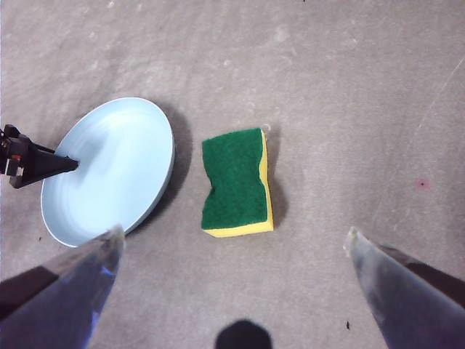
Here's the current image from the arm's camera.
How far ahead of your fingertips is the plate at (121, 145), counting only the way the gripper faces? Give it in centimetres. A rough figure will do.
Approximately 30 centimetres.
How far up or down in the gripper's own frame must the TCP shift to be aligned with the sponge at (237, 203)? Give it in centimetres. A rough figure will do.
It's 6 centimetres down in the gripper's frame.
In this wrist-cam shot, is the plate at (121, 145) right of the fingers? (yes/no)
No
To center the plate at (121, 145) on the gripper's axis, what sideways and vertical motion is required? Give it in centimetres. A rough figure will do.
Shift 15 centimetres left and 5 centimetres down.
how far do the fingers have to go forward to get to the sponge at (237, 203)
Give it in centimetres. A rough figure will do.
That'd be 16 centimetres.
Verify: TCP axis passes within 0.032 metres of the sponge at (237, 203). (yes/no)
No
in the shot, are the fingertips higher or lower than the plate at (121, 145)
In the shot, the fingertips appear lower than the plate at (121, 145).
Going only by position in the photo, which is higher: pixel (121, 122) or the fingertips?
Pixel (121, 122) is higher in the photo.
